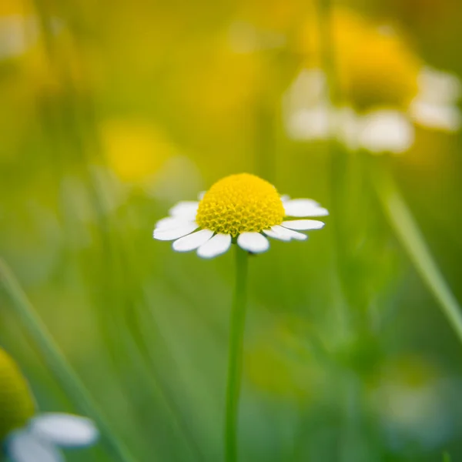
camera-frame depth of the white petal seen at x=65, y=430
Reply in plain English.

From the lens, the white petal seen at x=65, y=430 is about 3.2 inches away.

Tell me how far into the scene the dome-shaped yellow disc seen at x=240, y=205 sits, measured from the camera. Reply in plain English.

From where the picture was taken, the dome-shaped yellow disc seen at x=240, y=205 is about 3.4 inches away.

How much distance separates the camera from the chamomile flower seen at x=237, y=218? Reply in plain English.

Along the camera's viewing axis, the chamomile flower seen at x=237, y=218 is 3.4 inches out.

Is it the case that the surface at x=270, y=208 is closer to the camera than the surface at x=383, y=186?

Yes

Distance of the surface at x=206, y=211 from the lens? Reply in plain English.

Seen from the camera, the surface at x=206, y=211 lies at a depth of 3.5 inches.

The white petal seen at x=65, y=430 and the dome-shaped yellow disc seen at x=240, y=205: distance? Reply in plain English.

distance from the white petal seen at x=65, y=430 to the dome-shaped yellow disc seen at x=240, y=205 is roughly 1.1 inches

